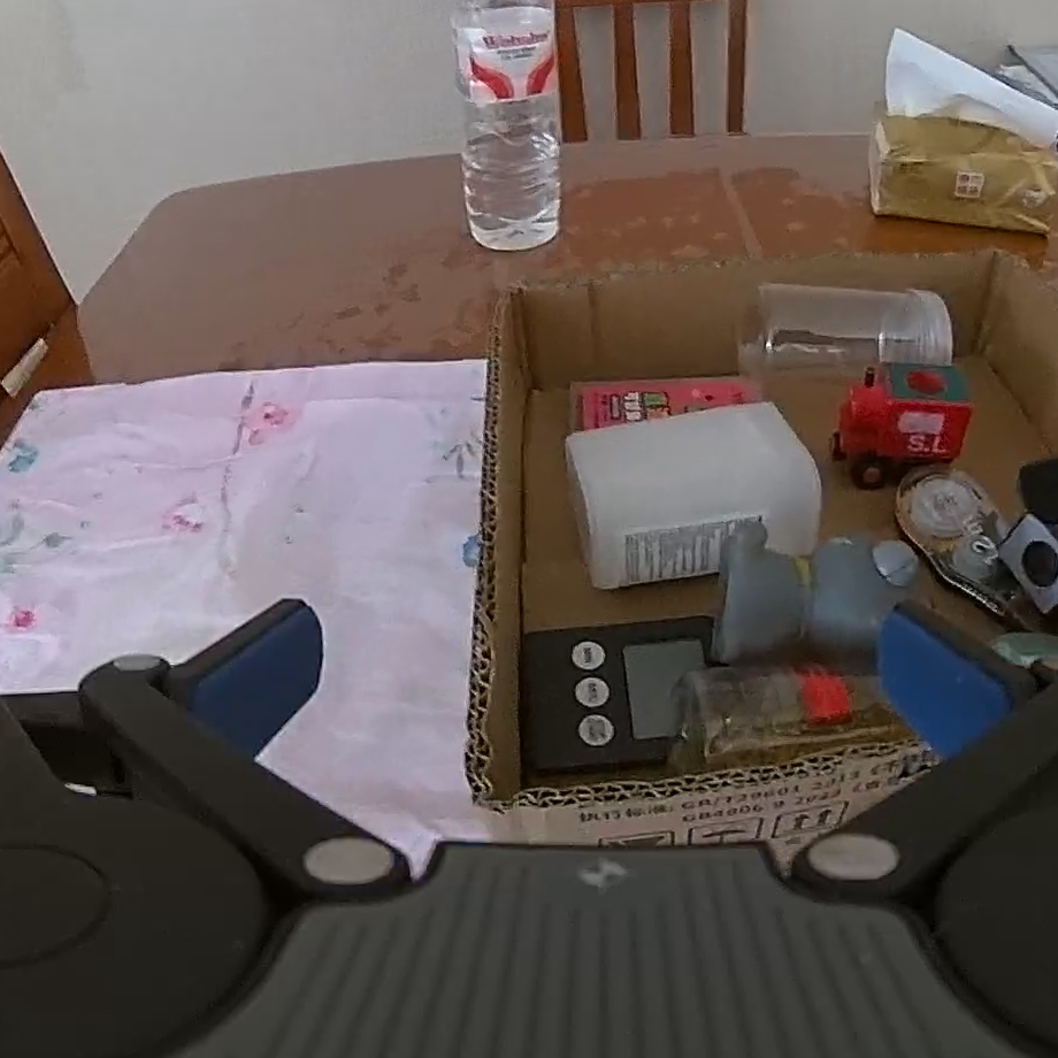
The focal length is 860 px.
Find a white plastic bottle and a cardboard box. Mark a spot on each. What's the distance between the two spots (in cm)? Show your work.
White plastic bottle: at (505, 9), depth ~ 45.6 cm
Cardboard box: at (1042, 388), depth ~ 36.3 cm
Gap across the image ~ 34.2 cm
Depth gap = 45.6 - 36.3 = 9.3 cm
Distance = sqrt(gap across the image**2 + depth gap**2) = sqrt(34.2**2 + 9.3**2) = 35.4 cm
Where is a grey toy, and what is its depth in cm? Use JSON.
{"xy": [825, 606], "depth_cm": 24.9}
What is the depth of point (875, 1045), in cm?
4.0
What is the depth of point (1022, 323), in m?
0.377
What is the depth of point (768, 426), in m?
0.319
